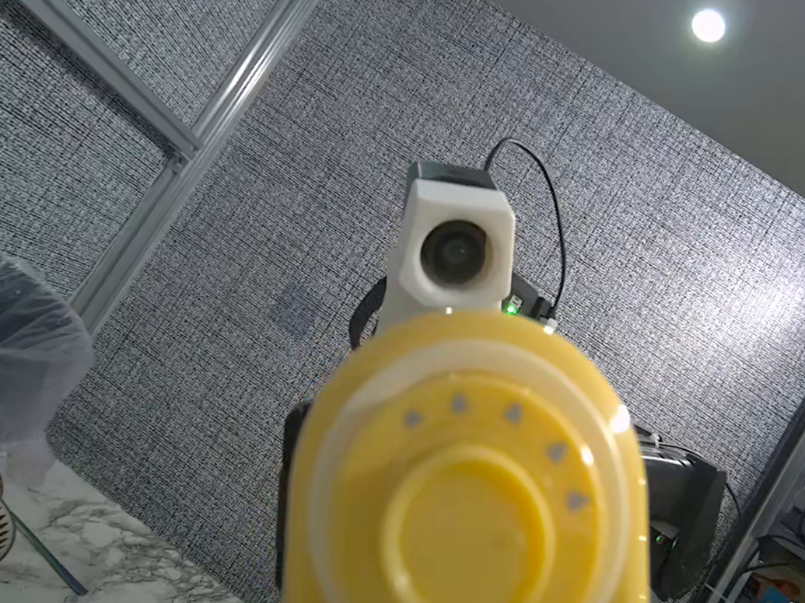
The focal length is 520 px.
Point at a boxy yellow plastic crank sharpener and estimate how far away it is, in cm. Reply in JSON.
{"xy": [473, 521], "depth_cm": 6.1}
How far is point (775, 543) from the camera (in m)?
0.709
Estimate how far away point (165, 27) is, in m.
0.681
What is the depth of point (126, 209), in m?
0.778
